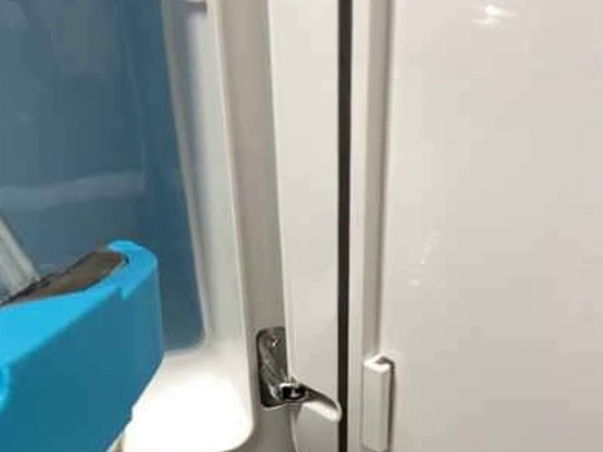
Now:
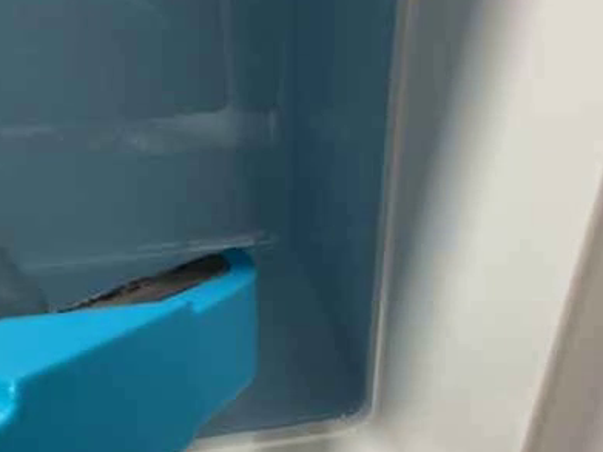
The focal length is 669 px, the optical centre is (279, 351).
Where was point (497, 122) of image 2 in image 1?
[204, 124]
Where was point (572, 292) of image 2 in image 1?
[237, 200]
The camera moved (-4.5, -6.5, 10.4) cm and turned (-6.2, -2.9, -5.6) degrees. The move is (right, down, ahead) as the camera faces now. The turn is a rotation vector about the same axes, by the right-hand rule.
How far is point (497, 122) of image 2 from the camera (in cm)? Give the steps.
In image 1: (204, 124)
Lens distortion: small
With the camera's turn undone = (204, 124) rotated by (6.2, 2.9, 5.6) degrees = (263, 36)
Parallax in x = 263 - 497 = -234 px
Pixels from centre = 263 - 279 = -16 px
Depth = (focal length * move right - pixels from centre * move ahead) / parallax = (669 * (-4.5) - (-16) * 10.4) / (-234) = (-3010.5 - (-166.4)) / (-234) = -2844.1 / (-234) = 12.2 cm
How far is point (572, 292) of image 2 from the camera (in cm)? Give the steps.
In image 1: (237, 200)
Lens distortion: small
With the camera's turn undone = (237, 200) rotated by (6.2, 2.9, 5.6) degrees = (289, 120)
Parallax in x = 289 - 572 = -283 px
Pixels from centre = 289 - 279 = 10 px
Depth = (focal length * move right - pixels from centre * move ahead) / parallax = (669 * (-4.5) - 10 * 10.4) / (-283) = (-3010.5 - 104) / (-283) = -3114.5 / (-283) = 11.0 cm
